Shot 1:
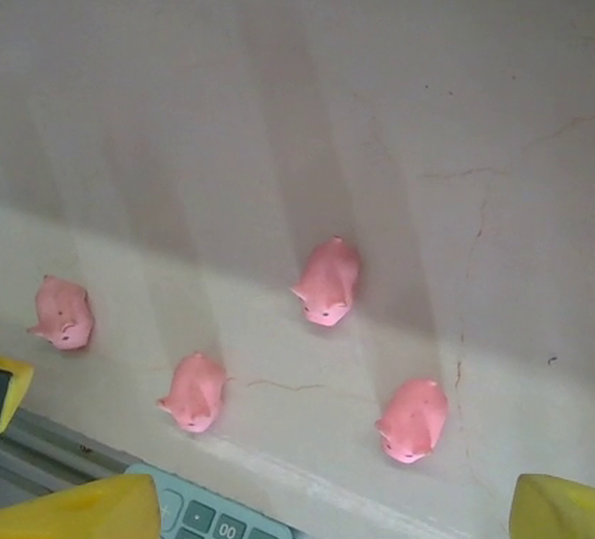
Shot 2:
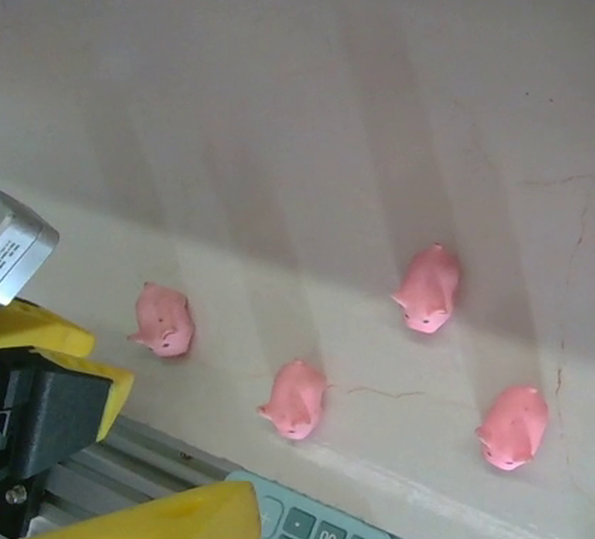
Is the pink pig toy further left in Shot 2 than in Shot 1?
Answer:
no
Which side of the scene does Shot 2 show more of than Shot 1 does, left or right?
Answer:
left
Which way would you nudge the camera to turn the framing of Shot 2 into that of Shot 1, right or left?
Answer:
right
